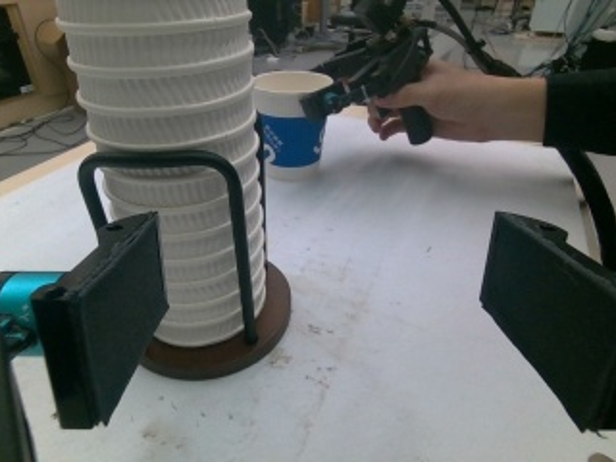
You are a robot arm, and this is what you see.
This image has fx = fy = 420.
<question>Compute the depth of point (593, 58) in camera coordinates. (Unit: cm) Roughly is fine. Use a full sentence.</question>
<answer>The image puts point (593, 58) at a depth of 226 cm.</answer>
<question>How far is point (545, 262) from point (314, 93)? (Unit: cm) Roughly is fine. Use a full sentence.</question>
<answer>The segment joining point (545, 262) and point (314, 93) has a length of 32 cm.</answer>
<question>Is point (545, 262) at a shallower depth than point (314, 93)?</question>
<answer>Yep.</answer>
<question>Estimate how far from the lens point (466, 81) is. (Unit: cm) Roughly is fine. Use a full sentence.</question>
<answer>Measured from the camera, point (466, 81) is 38 cm away.</answer>
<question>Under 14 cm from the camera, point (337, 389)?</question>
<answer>Nope.</answer>
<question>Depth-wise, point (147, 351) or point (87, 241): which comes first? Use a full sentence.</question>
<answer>From the camera's viewpoint, the closer of point (147, 351) and point (87, 241) is point (147, 351).</answer>
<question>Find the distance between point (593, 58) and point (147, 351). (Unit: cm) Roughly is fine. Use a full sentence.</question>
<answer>The direct distance between point (593, 58) and point (147, 351) works out to 276 cm.</answer>
